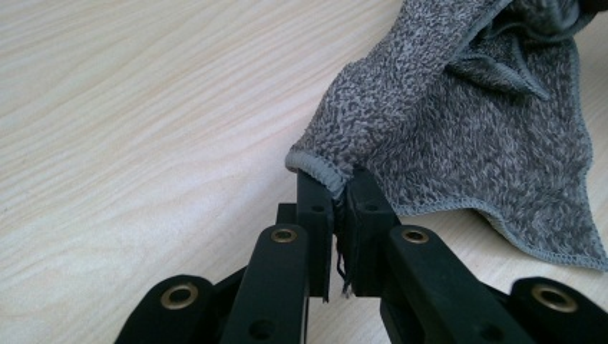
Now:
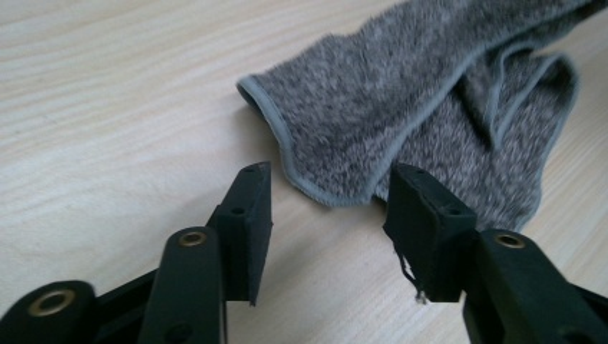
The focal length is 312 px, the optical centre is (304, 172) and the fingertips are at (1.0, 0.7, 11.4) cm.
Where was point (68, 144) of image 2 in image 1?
[45, 213]
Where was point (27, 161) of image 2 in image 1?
[14, 233]
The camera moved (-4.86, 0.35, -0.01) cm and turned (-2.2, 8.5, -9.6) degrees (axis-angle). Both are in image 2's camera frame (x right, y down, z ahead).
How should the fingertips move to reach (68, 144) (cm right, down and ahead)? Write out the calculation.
In image 1: (45, 213)
Lens distortion: small
Without the rotation = (45, 213) rotated by (2.2, -8.5, 9.6) degrees = (-47, 152)
Parallax in x = -47 − 68 = -115 px
Pixels from centre = -47 − 304 = -351 px
Depth = (focal length × move right − pixels from centre × move ahead) ÷ parallax = (312 × (-4.86) − (-351) × (-0.01)) ÷ (-115) = (-1516.32 − 3.51) ÷ (-115) = -1519.83 ÷ (-115) = 13.2 cm
Right of the camera = (x − centre x) × depth ÷ focal length = (68 − 304) × 13.2 ÷ 312 = -10.0 cm
Down from the camera = (y − centre y) × depth ÷ focal length = (144 − 172) × 13.2 ÷ 312 = -1.2 cm
Offset = (right, down, depth) − fingertips = (-10.0, -1.2, 13.2) − (1.0, 0.7, 11.4) = (-11.0, -1.9, 1.8) cm
Would closing now pinch that exact spot? no
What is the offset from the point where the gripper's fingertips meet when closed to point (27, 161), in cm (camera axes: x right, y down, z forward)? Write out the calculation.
In image 1: (14, 233)
Lens distortion: small
Without the rotation = (14, 233) rotated by (2.2, -8.5, 9.6) degrees = (-92, 169)
Parallax in x = -92 − 27 = -119 px
Pixels from centre = -92 − 304 = -396 px
Depth = (focal length × move right − pixels from centre × move ahead) ÷ parallax = (312 × (-4.86) − (-396) × (-0.01)) ÷ (-119) = (-1516.32 − 3.96) ÷ (-119) = -1520.28 ÷ (-119) = 12.8 cm
Right of the camera = (x − centre x) × depth ÷ focal length = (27 − 304) × 12.8 ÷ 312 = -11.4 cm
Down from the camera = (y − centre y) × depth ÷ focal length = (161 − 172) × 12.8 ÷ 312 = -0.5 cm
Offset = (right, down, depth) − fingertips = (-11.4, -0.5, 12.8) − (1.0, 0.7, 11.4) = (-12.4, -1.2, 1.4) cm
Would closing now pinch that exact spot? no
